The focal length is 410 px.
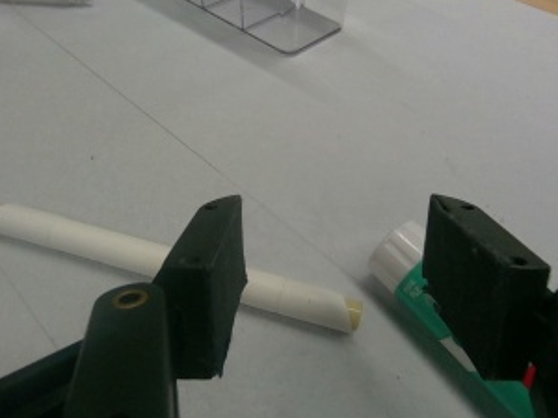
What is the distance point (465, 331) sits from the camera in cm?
7.8

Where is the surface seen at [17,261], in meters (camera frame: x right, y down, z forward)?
(-0.102, 0.020, 0.162)

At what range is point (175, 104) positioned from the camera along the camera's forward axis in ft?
0.732

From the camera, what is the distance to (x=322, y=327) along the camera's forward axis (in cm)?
14.6

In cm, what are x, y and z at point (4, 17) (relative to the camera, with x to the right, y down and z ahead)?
(-18.3, -12.9, 27.6)

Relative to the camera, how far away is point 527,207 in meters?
0.184

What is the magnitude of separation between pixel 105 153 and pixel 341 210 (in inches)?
4.61

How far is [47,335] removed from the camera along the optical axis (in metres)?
0.144

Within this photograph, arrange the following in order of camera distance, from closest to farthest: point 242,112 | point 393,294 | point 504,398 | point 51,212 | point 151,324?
point 151,324 → point 504,398 → point 393,294 → point 51,212 → point 242,112

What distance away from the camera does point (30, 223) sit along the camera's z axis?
158 millimetres

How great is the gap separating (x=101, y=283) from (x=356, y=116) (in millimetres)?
150

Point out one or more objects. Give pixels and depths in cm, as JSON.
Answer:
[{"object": "white cap", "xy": [398, 255], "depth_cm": 14.0}, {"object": "white marker", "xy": [92, 240], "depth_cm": 15.5}]

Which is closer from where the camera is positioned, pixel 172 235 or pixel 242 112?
pixel 172 235

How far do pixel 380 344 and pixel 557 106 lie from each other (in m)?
0.191

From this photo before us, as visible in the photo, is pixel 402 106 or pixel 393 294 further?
pixel 402 106

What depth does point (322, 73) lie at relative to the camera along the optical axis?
9.67 inches

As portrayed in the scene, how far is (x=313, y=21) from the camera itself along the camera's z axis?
0.280 metres

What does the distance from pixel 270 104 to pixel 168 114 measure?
0.055m
